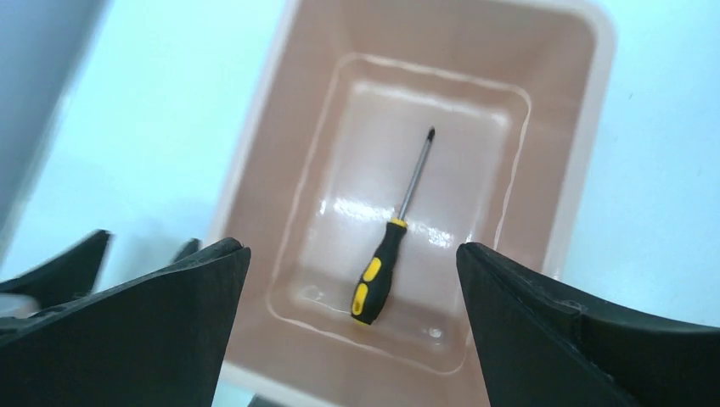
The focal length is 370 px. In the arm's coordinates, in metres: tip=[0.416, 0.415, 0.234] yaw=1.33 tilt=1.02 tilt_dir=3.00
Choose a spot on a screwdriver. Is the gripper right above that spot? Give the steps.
Screwdriver: at (379, 270)
Where the gripper would land: (385, 250)
Offset right in the image ≈ -0.006 m
Offset up in the image ≈ -0.018 m
Image right, in the arm's axes = (cos(yaw), sin(yaw)) = (cos(1.33), sin(1.33)) = (0.238, 0.971)
Image up, in the arm's axes = (-sin(yaw), cos(yaw)) = (-0.971, 0.238)
Move = offset right * image right + offset up * image up = -0.006 * (0.238, 0.971) + (-0.018) * (-0.971, 0.238) = (0.016, -0.010) m
Goal = tip + move = (0.416, 0.415) + (0.016, -0.010) = (0.432, 0.405) m
Distance to move = sqrt(0.016^2 + (-0.010)^2) = 0.019 m
Lined up (within 0.02 m)? 0.019 < 0.02, so yes
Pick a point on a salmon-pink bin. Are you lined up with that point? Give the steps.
Salmon-pink bin: at (587, 144)
Where the gripper would land: (385, 250)
Offset right in the image ≈ 0.131 m
Offset up in the image ≈ 0.064 m
Image right, in the arm's axes = (cos(yaw), sin(yaw)) = (cos(1.33), sin(1.33)) = (0.238, 0.971)
Image up, in the arm's axes = (-sin(yaw), cos(yaw)) = (-0.971, 0.238)
Move = offset right * image right + offset up * image up = 0.131 * (0.238, 0.971) + 0.064 * (-0.971, 0.238) = (-0.031, 0.142) m
Goal = tip + move = (0.416, 0.415) + (-0.031, 0.142) = (0.385, 0.557) m
Distance to move = sqrt((-0.031)^2 + 0.142^2) = 0.145 m
Lined up (within 0.02 m)? 0.145 >= 0.02, so no
